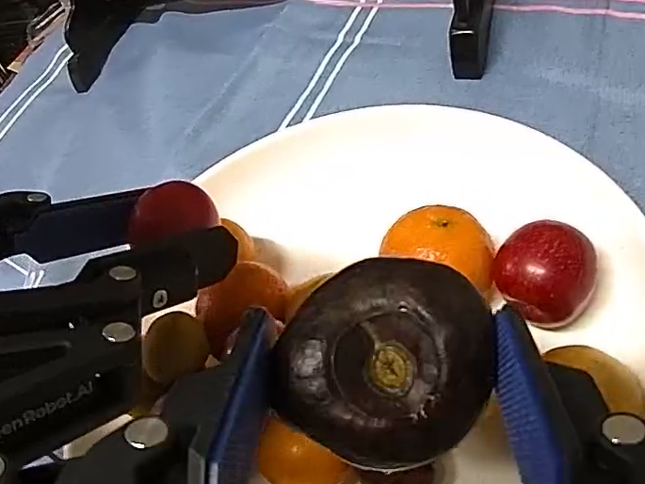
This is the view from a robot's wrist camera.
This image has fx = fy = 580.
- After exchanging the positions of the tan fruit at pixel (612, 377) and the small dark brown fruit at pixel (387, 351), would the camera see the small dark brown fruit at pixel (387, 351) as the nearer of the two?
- no
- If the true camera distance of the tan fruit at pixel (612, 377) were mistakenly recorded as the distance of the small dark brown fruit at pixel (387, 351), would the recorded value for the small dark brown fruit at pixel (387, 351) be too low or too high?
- too high
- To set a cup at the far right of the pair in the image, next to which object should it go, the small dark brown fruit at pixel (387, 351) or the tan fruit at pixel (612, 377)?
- the tan fruit
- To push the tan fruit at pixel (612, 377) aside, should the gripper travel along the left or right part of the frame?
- right
